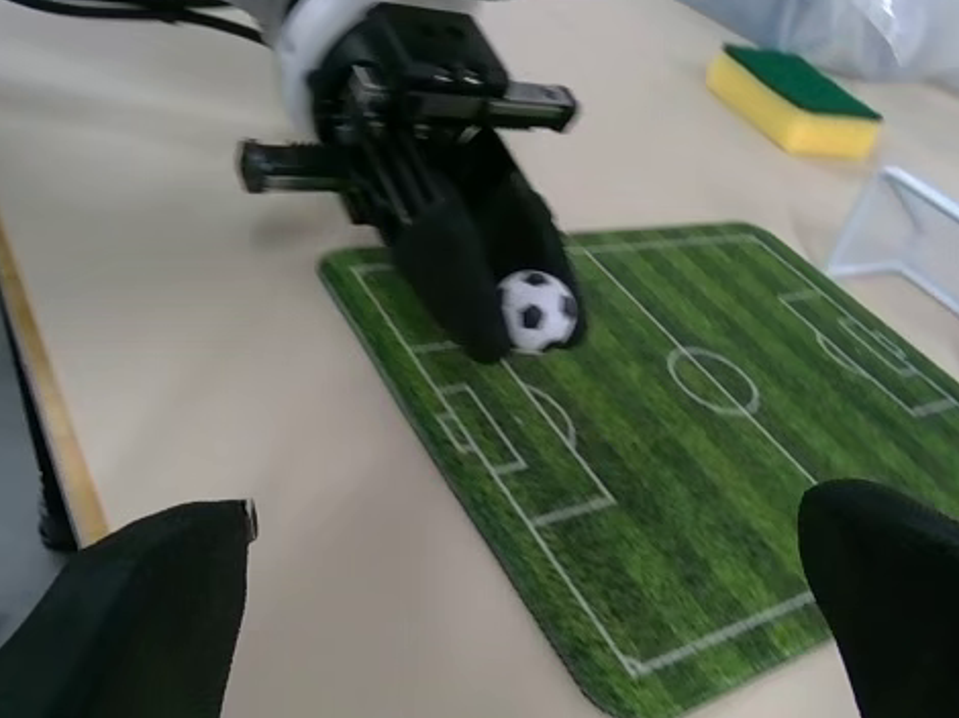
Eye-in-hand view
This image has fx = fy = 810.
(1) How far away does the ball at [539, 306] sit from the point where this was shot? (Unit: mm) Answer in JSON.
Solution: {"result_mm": 223}
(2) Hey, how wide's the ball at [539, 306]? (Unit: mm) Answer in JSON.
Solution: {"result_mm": 21}
